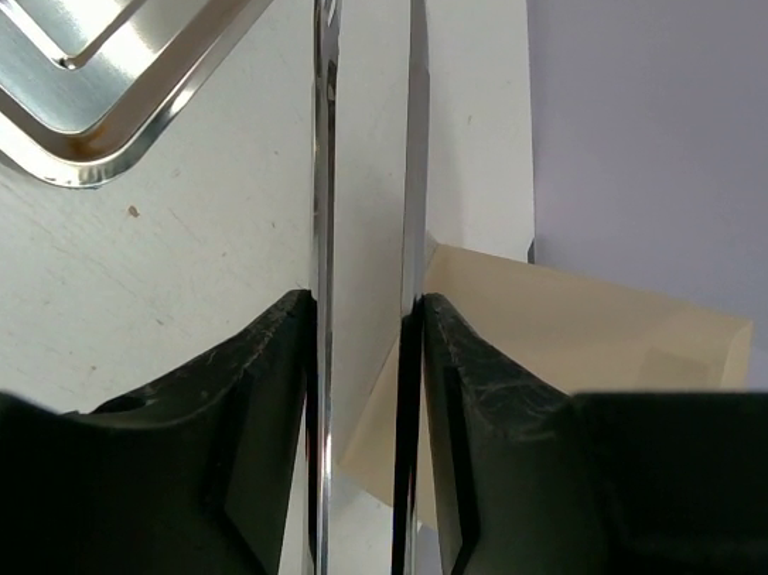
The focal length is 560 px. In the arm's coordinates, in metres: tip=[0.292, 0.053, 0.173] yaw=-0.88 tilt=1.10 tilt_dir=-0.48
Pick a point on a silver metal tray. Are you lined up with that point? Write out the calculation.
Silver metal tray: pixel (92, 9)
Where the gripper would land if it went straight down: (20, 184)
Offset right in the picture ~ 0.045 m
Offset up in the picture ~ 0.060 m
Picture right, in the arm's axes = (cos(yaw), sin(yaw)) = (cos(-0.88), sin(-0.88)) = (0.637, -0.771)
Picture up, in the arm's axes = (-sin(yaw), cos(yaw)) = (0.771, 0.637)
Move = offset right * picture right + offset up * picture up = 0.045 * (0.637, -0.771) + 0.060 * (0.771, 0.637) = (0.075, 0.004) m
Target = tip + move = (0.292, 0.053) + (0.075, 0.004) = (0.367, 0.057) m
Length of the move = sqrt(0.075**2 + 0.004**2) = 0.075 m
Lined up (within 0.02 m)? 0.075 >= 0.02, so no
